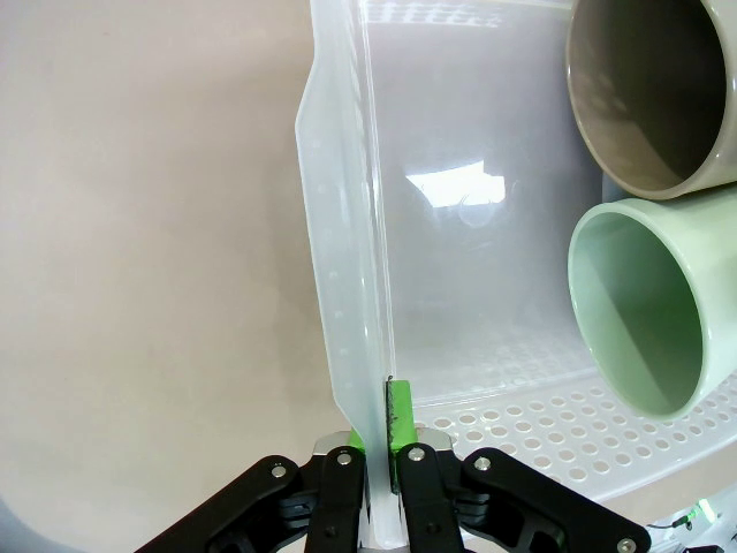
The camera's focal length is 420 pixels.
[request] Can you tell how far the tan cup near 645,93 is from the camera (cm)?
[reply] around 14.9 cm
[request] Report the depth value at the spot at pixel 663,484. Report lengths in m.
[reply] around 0.299 m
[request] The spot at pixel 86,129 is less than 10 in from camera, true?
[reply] yes
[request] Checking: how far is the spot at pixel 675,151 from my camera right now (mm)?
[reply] around 143 mm
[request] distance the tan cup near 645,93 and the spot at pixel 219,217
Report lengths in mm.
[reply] around 206 mm
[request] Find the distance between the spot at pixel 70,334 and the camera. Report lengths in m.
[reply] around 0.181 m
